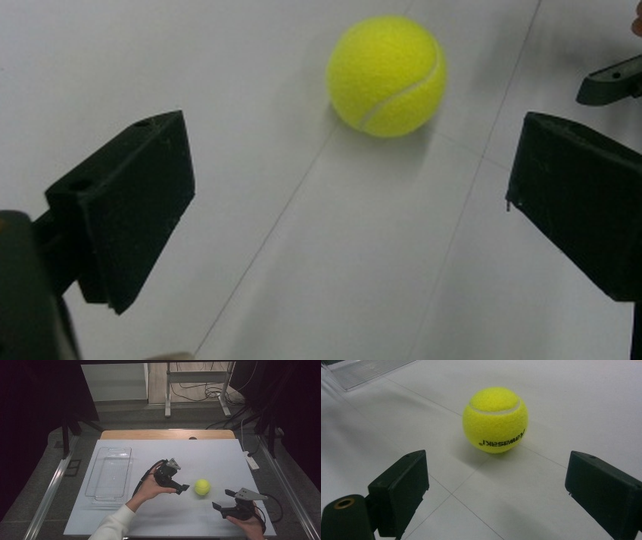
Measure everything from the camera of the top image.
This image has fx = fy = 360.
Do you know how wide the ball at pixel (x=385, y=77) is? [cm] 6.3cm.
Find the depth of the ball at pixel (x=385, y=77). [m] 0.178m.
